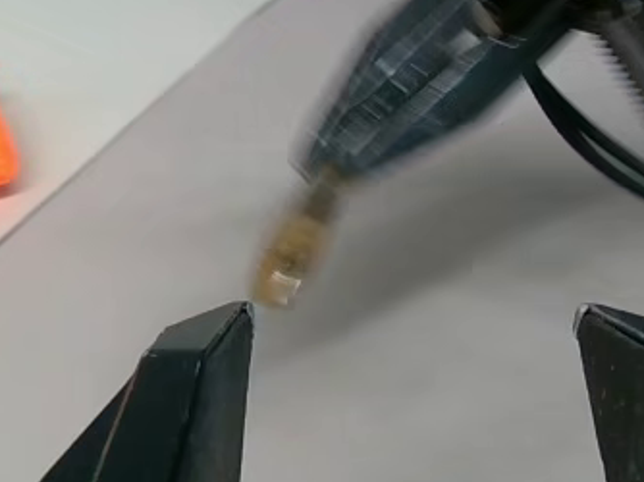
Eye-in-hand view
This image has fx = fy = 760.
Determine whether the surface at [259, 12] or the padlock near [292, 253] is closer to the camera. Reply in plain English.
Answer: The padlock near [292, 253] is closest.
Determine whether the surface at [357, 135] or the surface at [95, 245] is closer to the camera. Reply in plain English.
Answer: The surface at [357, 135] is closest.
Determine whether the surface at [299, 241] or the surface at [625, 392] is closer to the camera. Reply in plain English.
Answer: The surface at [625, 392] is closest.
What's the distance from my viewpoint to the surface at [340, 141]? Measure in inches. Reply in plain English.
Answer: Somewhere near 6.3 inches.
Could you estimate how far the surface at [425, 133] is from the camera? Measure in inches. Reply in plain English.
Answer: I'd say 6.4 inches.
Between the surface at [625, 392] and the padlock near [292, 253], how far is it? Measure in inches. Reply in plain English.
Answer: Around 3.0 inches, point to point.
